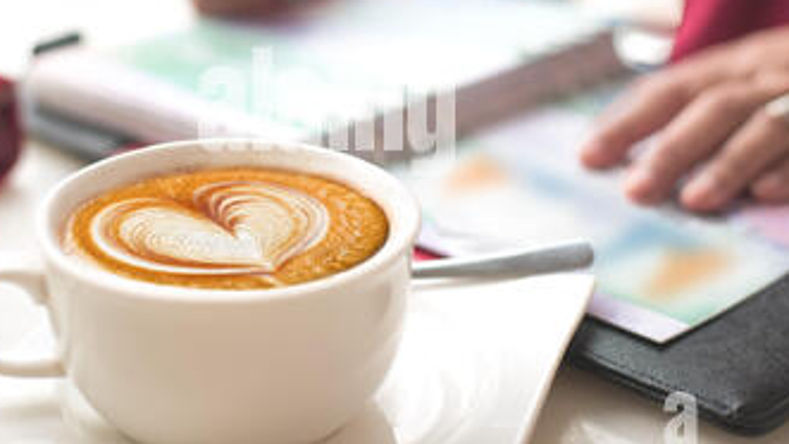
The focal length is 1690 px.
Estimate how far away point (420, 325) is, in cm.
50.4
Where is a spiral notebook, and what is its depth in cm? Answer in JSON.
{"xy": [334, 65], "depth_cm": 69.0}
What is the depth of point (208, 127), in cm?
61.9
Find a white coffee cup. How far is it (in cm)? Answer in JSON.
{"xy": [210, 335], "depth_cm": 42.1}
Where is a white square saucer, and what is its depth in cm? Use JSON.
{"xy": [399, 430], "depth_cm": 45.6}
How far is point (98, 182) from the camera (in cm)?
48.2
